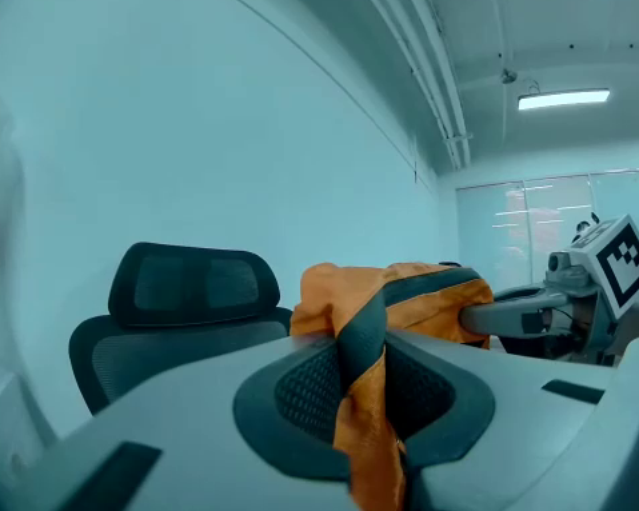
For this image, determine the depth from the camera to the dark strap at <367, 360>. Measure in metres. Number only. 0.088
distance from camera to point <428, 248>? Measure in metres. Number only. 2.246
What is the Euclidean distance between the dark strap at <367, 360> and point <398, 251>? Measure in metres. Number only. 1.572
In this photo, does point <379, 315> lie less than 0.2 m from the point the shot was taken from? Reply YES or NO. YES
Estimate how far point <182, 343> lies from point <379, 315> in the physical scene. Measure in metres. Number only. 0.463
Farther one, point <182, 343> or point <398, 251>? point <398, 251>
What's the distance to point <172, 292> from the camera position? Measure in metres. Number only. 0.396
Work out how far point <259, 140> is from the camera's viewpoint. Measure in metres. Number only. 0.648
